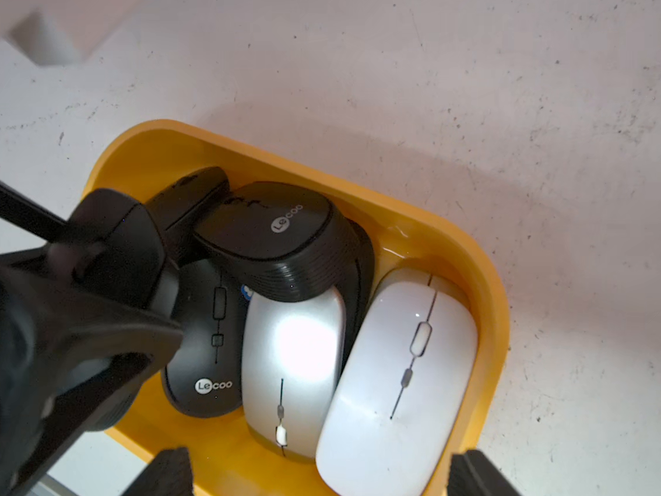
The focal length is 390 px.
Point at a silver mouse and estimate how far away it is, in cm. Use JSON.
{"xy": [294, 332], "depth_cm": 21.0}
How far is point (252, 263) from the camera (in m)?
0.195
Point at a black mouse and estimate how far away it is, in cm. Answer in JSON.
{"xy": [212, 305], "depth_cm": 22.8}
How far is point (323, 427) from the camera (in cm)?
20.3
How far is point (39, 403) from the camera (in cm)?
9.2
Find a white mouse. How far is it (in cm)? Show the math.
Position in the image: (406, 373)
Endpoints: (343, 371), (456, 413)
Size in the image = √((456 - 343)² + (413 - 371)²) = 121 px
Actual size ≈ 5.7 cm
Distance from the camera = focal length · actual size / size in the image = 390 · 5.7 / 121 = 18.4 cm
